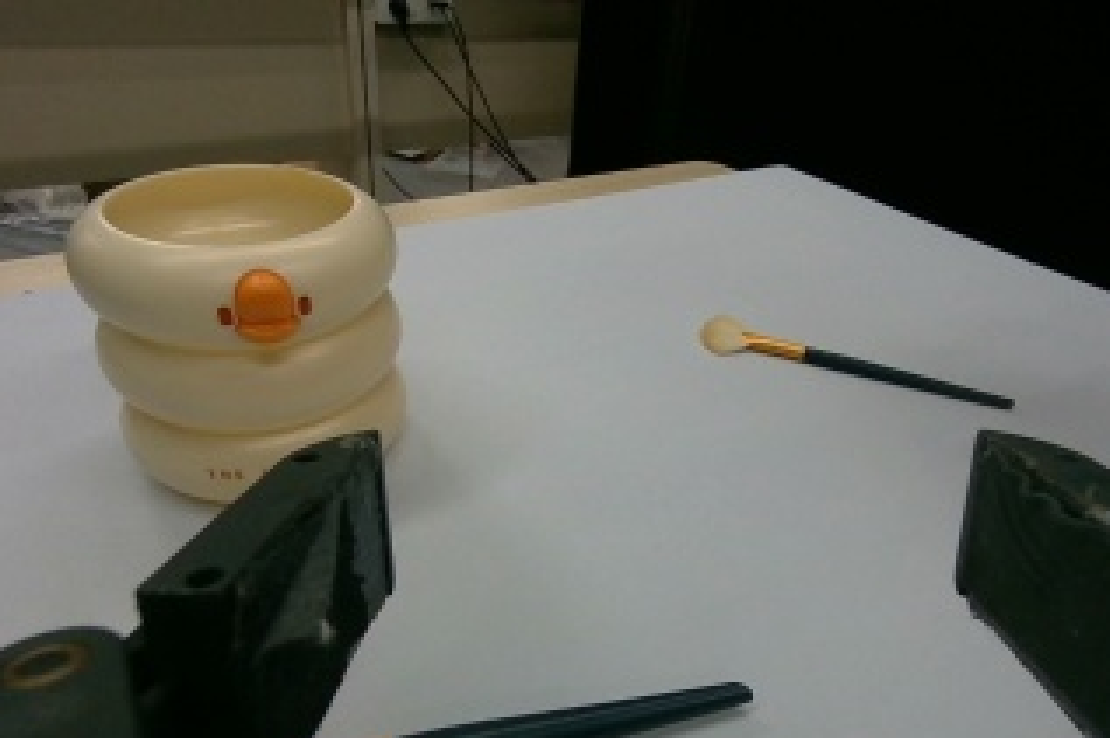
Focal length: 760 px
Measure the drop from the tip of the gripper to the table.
12.8 centimetres
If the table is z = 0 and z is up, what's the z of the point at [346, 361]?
5.6 centimetres
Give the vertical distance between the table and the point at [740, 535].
0.0 centimetres
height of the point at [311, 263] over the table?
9.4 centimetres
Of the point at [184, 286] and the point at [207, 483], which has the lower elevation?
the point at [207, 483]
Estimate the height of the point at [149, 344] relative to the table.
6.8 centimetres
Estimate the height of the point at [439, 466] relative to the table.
0.0 centimetres
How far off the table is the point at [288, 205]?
8.5 centimetres
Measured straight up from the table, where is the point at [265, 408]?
4.9 centimetres
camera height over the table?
19.7 centimetres
